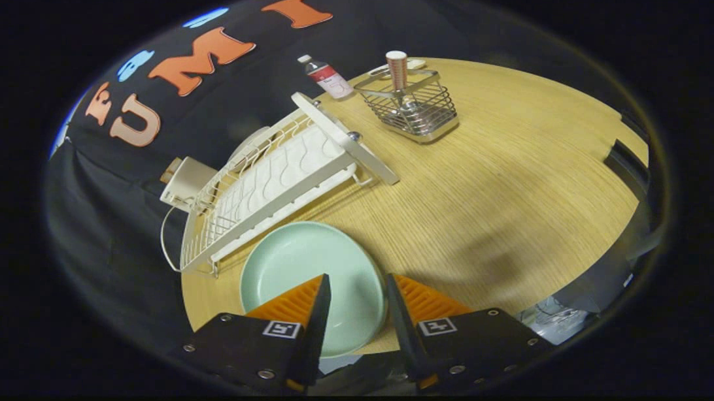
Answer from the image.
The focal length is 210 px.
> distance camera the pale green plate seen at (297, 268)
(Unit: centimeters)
I'd estimate 22.2 centimeters.
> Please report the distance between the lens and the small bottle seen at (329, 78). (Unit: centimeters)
Roughly 44.1 centimeters.
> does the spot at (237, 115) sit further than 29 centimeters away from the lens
yes
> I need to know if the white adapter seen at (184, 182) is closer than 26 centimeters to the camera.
no
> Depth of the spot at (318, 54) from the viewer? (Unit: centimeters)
It's roughly 54.3 centimeters from the lens.
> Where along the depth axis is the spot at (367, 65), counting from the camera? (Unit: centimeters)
It's roughly 62.9 centimeters from the lens.
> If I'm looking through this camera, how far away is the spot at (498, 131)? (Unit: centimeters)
The camera is 19.8 centimeters from the spot at (498, 131).
